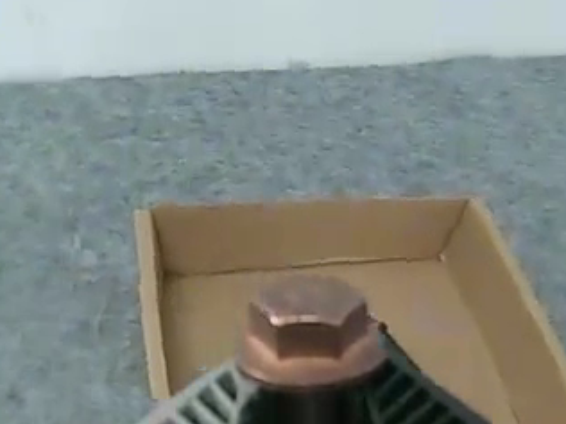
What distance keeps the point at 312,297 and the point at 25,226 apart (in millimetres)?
271

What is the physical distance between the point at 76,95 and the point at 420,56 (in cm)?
22.5

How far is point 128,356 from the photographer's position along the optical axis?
12.67 inches

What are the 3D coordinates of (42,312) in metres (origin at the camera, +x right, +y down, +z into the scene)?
(-0.094, 0.040, 0.333)

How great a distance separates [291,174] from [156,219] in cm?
8.4

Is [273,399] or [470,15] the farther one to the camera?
[470,15]

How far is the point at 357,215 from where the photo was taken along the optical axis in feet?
1.22

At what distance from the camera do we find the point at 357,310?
115mm

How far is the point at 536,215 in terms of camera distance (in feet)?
1.35

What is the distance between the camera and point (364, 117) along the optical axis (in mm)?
450

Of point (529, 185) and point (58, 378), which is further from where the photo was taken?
point (529, 185)

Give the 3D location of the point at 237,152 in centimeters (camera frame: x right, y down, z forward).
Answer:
(-2.3, -3.0, 41.5)

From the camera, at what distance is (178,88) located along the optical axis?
445 mm

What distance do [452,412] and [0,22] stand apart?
40.7 centimetres

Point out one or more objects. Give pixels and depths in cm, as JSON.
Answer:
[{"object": "bolt", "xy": [310, 331], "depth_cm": 11.3}]

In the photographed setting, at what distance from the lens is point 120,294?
343 mm

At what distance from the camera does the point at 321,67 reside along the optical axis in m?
0.48

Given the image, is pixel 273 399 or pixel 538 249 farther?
pixel 538 249
